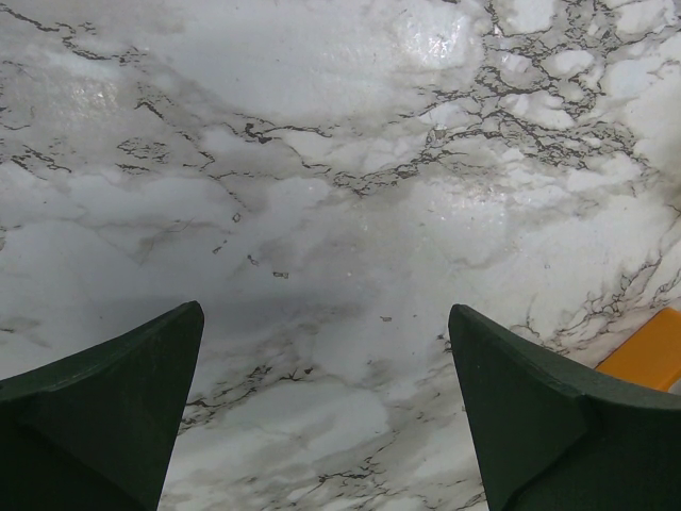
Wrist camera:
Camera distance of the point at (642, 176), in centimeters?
About 21.3 centimeters from the camera.
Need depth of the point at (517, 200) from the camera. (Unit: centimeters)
Around 19.1 centimeters.
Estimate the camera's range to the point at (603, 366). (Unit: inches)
That's 9.9 inches.
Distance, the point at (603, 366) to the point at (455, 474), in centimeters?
Approximately 11.1 centimeters.
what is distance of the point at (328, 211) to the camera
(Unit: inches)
It's about 6.4 inches away.
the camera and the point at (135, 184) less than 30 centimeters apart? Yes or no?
Yes
